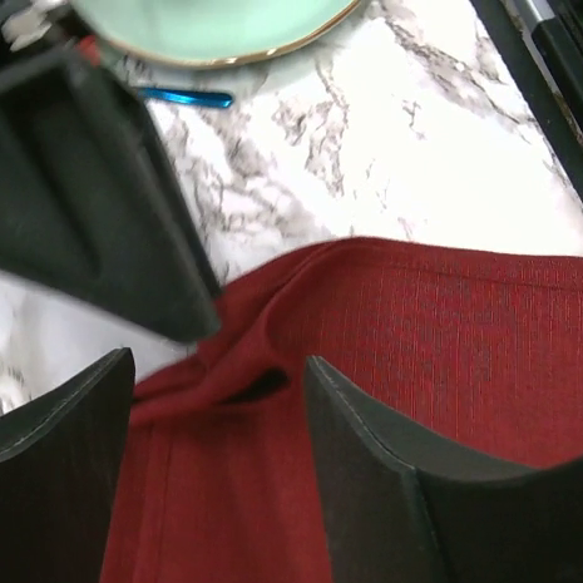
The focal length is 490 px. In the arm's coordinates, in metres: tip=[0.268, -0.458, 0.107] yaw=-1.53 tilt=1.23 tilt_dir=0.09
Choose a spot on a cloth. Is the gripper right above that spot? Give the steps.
Cloth: pixel (502, 350)
Going straight down, the gripper lands at: (244, 406)
Gap right in the picture ~ 0.117 m
Gap up in the picture ~ 0.023 m
Picture right, in the arm's axes = (cos(yaw), sin(yaw)) = (cos(-1.53), sin(-1.53)) = (0.041, -0.999)
Picture up, in the arm's axes = (-sin(yaw), cos(yaw)) = (0.999, 0.041)
Move = gap right * picture right + gap up * picture up = 0.117 * (0.041, -0.999) + 0.023 * (0.999, 0.041) = (0.028, -0.116) m
Goal = tip + move = (0.268, -0.458) + (0.028, -0.116) = (0.296, -0.574) m
Length of the move = sqrt(0.028**2 + (-0.116)**2) = 0.119 m
Lined up (within 0.02 m)? 0.119 >= 0.02, so no
